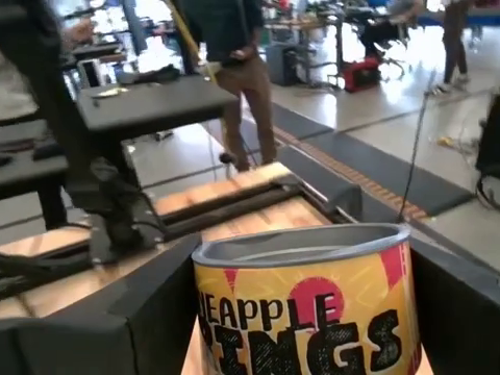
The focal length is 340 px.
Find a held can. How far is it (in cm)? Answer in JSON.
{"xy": [305, 302], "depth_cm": 7.2}
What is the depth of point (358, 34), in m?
4.43
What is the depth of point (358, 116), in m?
3.68
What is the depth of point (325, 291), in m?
0.07
